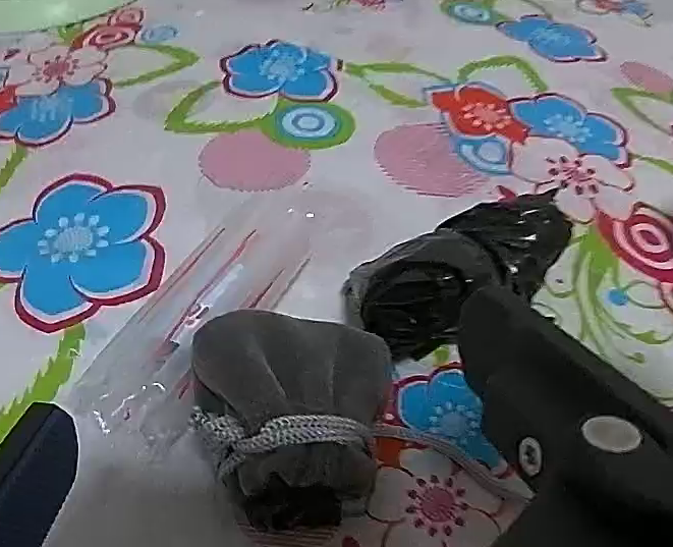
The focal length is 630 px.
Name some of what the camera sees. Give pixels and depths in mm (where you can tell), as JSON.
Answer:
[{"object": "grey drawstring pouch", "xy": [293, 413], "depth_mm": 158}, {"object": "flowered tablecloth", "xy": [59, 158], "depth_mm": 292}, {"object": "clear plastic sleeve", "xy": [202, 311]}]

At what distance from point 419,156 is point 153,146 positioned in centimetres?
13.4

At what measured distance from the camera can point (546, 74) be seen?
1.277ft

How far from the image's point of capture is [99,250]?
0.246 metres

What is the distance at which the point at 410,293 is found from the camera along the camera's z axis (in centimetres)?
18.5

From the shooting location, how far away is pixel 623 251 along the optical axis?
0.872 feet

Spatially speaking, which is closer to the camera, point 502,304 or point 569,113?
point 502,304

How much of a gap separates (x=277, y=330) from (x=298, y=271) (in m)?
0.074

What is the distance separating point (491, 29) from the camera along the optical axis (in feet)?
1.444

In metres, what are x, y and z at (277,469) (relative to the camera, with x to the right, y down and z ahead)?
(-0.014, 0.048, 0.148)

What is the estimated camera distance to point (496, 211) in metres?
0.234

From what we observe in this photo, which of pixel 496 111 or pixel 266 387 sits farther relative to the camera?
pixel 496 111

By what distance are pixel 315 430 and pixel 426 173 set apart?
0.174 meters

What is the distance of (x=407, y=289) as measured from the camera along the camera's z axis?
18.5 centimetres

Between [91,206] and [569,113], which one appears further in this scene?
[569,113]

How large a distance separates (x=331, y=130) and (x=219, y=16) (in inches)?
6.95

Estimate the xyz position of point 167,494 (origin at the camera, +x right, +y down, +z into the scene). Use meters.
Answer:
(-0.050, 0.067, 0.175)

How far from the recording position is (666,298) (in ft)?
0.804
